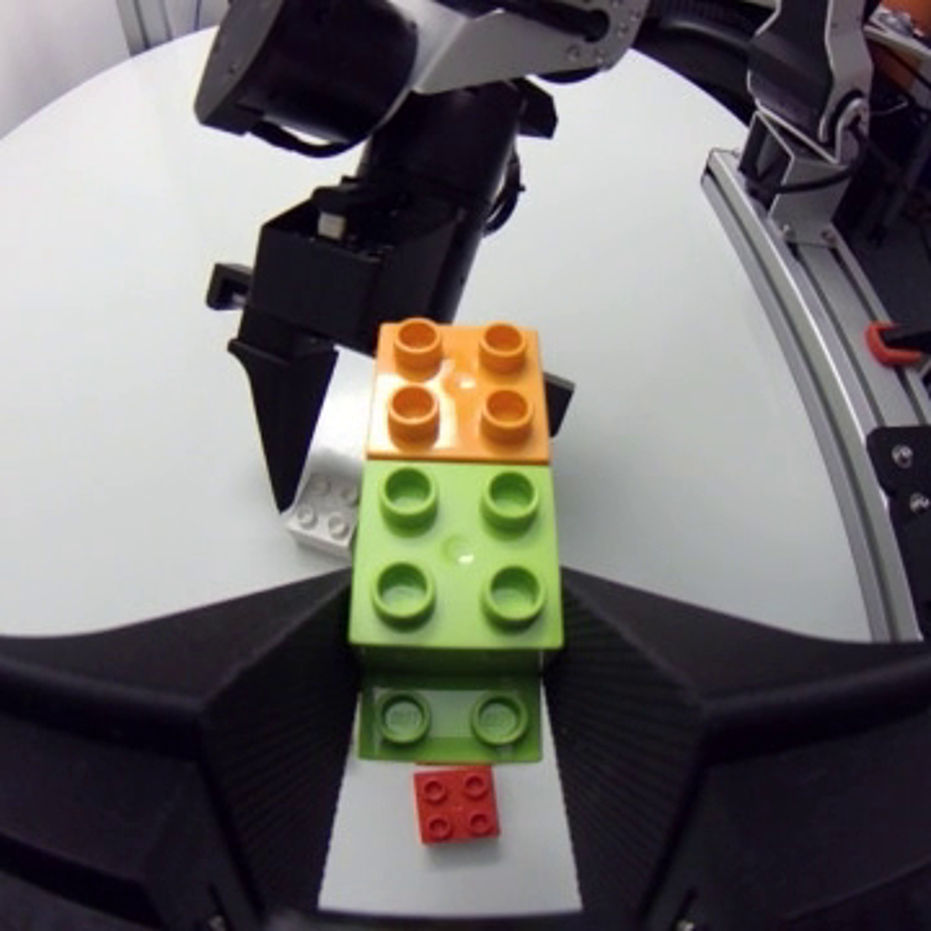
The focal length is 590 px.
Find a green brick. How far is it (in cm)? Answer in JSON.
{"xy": [456, 593], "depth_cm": 8.6}
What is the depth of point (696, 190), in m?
0.437
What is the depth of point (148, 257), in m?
0.393
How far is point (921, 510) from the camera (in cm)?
22.6
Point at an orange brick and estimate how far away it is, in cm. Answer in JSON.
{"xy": [461, 373], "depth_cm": 11.4}
